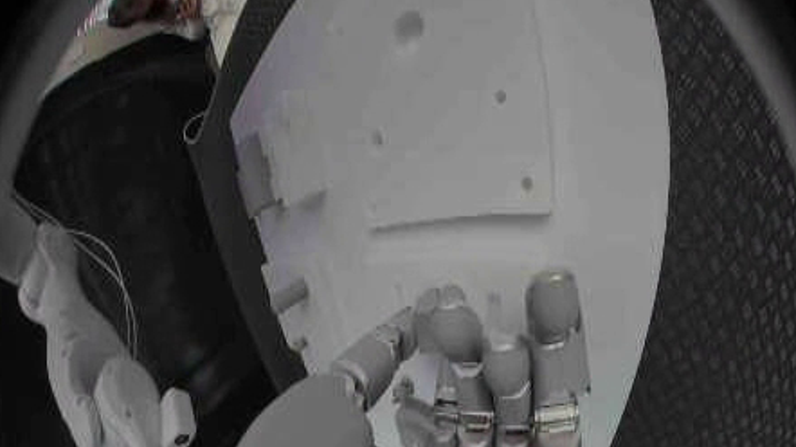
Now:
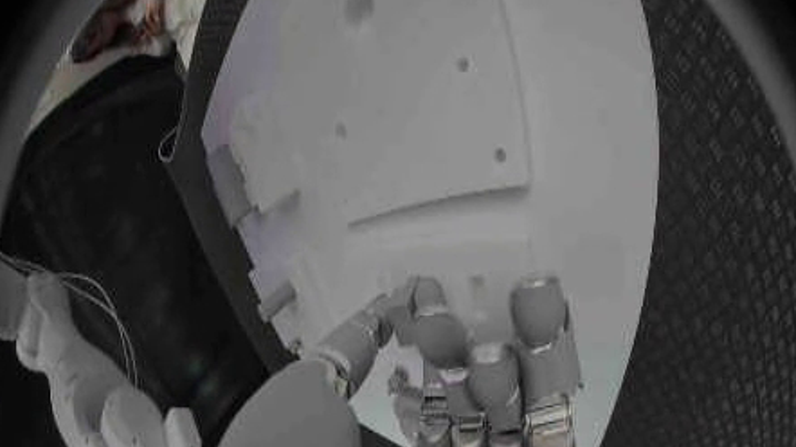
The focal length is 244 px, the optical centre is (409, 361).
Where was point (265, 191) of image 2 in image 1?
[292, 187]
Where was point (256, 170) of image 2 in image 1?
[285, 164]
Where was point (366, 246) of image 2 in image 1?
[388, 253]
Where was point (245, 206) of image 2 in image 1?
[268, 199]
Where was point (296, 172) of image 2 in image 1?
[325, 172]
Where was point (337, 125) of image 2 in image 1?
[374, 133]
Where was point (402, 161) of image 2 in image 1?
[434, 176]
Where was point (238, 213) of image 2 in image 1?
[259, 205]
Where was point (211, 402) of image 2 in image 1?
[206, 392]
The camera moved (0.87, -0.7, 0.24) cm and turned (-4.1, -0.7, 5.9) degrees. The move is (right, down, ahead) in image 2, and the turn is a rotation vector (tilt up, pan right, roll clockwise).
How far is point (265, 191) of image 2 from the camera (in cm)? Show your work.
In image 1: (292, 187)
Lens distortion: too large to triangulate
Depth by eye ≈ 14.4 cm
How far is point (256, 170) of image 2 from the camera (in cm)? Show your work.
In image 1: (285, 164)
Lens distortion: too large to triangulate
Depth by eye ≈ 14.1 cm
